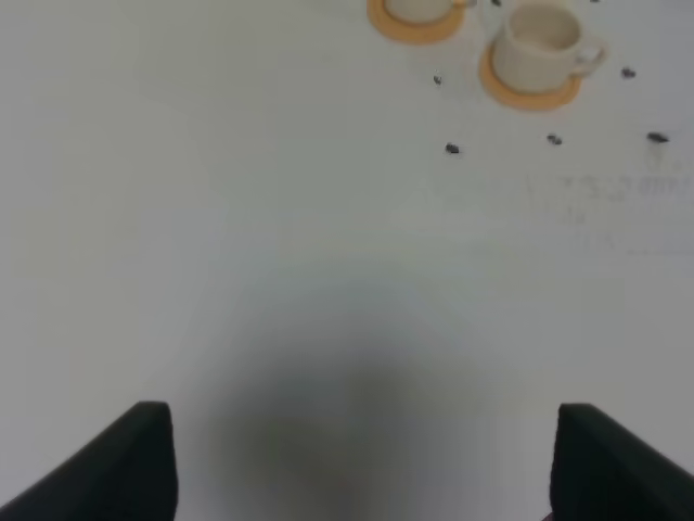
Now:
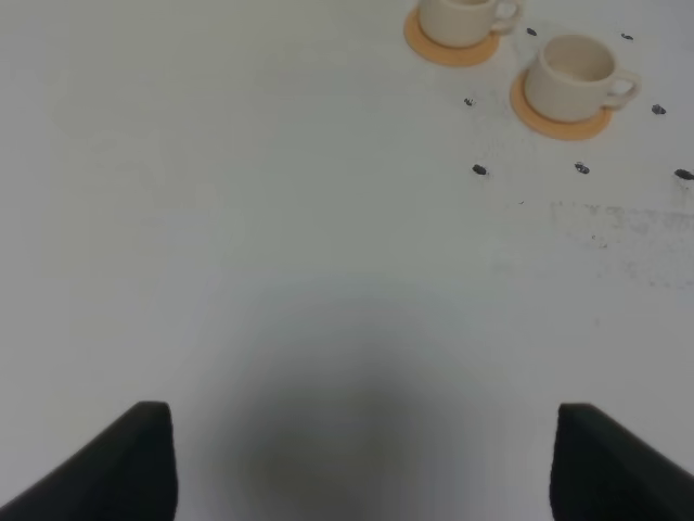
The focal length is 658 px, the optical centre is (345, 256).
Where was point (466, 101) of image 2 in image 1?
[435, 79]
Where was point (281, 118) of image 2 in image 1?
[248, 111]
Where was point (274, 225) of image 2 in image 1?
[249, 222]
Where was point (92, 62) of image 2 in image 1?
[51, 67]
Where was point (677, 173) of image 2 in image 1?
[649, 136]
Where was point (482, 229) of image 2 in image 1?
[458, 210]
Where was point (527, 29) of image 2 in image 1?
[491, 0]
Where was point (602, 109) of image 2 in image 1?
[570, 77]
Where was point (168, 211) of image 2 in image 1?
[140, 216]
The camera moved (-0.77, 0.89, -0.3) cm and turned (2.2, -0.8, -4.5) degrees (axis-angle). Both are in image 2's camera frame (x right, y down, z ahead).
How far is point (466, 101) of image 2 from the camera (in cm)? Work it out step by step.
Same point in image 1: (435, 79)
Lens distortion: small
With the camera's turn undone = (435, 79) rotated by (-2.2, 0.8, 4.5) degrees = (456, 113)
Parallax in y = 113 - 101 = 12 px
Pixels from centre = 113 - 256 = -143 px
Depth = (focal length * move down - pixels from centre * move ahead) / parallax = (658 * 0.89 - (-143) * (-0.3)) / 12 = (585.62 - 42.9) / 12 = 542.72 / 12 = 45.2 cm
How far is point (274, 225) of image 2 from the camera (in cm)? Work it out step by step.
Same point in image 1: (249, 222)
Lens distortion: small
With the camera's turn undone = (249, 222) rotated by (-2.2, 0.8, 4.5) degrees = (260, 240)
Parallax in y = 240 - 225 = 15 px
Pixels from centre = 240 - 256 = -16 px
Depth = (focal length * move down - pixels from centre * move ahead) / parallax = (658 * 0.89 - (-16) * (-0.3)) / 15 = (585.62 - 4.8) / 15 = 580.82 / 15 = 38.7 cm
